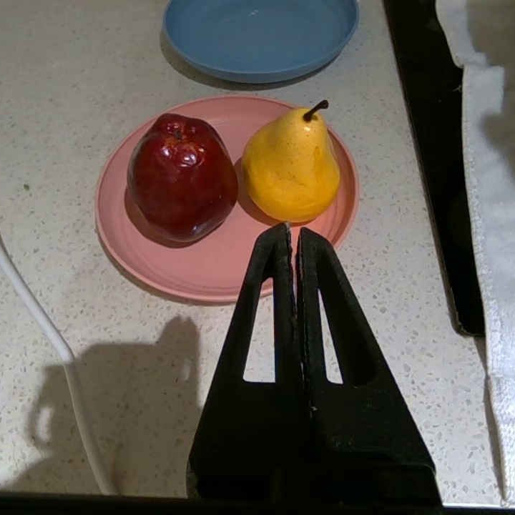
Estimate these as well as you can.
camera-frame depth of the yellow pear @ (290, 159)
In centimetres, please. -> I'd estimate 29.3 cm.
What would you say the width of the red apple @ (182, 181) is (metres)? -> Just about 0.067 m.
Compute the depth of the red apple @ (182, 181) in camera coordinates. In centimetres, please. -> Around 28.1 cm.
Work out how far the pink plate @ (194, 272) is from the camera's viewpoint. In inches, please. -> Around 12.8 in.
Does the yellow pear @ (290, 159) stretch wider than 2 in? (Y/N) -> Y
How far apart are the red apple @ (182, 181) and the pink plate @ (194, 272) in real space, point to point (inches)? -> Around 2.8 in.
